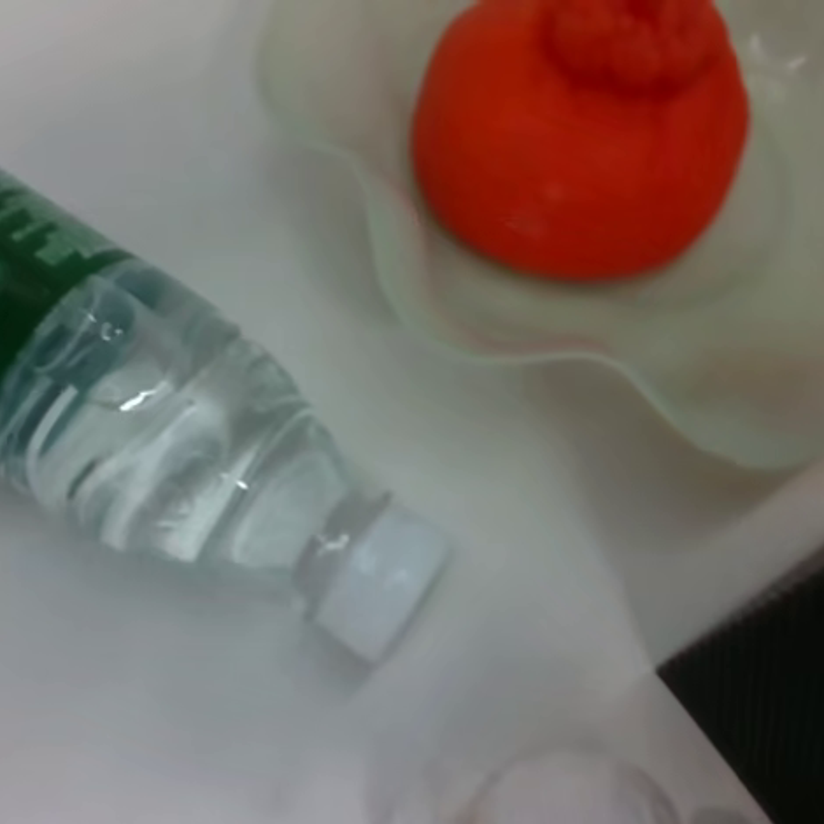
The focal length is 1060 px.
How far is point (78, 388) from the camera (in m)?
0.222
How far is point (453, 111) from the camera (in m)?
0.278
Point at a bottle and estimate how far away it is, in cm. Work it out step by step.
Position in the image: (79, 369)
Opposite edges: (18, 488), (162, 272)
Span in pixels = √((162 - 18)² + (488 - 272)²) = 260 px
Actual span ≈ 5.7 cm
Depth = focal length × actual span / span in pixels = 1060 × 5.7 / 260 = 23.2 cm
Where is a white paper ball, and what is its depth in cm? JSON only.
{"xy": [568, 805], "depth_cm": 24.2}
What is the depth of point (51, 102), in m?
0.321
